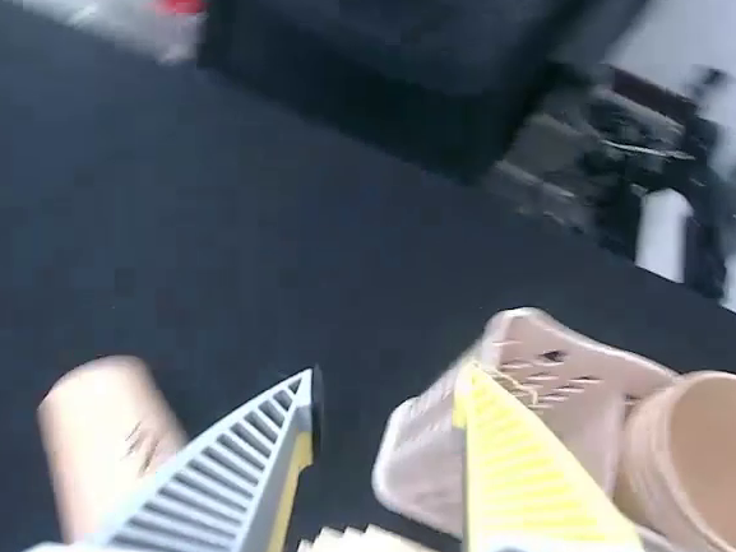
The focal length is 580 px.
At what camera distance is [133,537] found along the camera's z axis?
0.078 meters

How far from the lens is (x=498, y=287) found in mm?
460

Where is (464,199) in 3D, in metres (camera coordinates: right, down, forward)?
(0.081, -0.064, 0.490)

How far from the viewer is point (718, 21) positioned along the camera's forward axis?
1407mm

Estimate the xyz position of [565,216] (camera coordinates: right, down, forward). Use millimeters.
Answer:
(477, -145, 1426)

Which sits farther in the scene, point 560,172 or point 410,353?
point 560,172

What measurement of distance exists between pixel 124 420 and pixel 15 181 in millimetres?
200

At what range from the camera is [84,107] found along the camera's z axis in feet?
1.411

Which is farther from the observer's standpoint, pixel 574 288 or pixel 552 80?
pixel 552 80

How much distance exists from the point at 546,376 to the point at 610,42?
1.820 feet

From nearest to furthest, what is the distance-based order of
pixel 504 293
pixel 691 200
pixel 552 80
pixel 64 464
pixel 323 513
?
pixel 64 464, pixel 323 513, pixel 504 293, pixel 552 80, pixel 691 200

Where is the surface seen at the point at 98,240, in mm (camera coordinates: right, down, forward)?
(-183, -24, 389)

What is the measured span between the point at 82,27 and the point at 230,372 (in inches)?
12.25

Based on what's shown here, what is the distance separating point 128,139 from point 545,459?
41.1cm

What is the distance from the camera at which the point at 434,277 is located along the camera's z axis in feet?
1.471

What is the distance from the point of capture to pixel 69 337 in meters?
0.356

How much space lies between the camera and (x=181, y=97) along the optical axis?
45.7cm

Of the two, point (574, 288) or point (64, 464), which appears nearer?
point (64, 464)

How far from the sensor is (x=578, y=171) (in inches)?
59.17

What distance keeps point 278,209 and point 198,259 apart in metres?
0.073

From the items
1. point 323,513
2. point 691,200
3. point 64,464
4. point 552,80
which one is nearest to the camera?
point 64,464

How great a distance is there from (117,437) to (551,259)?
13.91 inches

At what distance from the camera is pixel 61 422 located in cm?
30.3
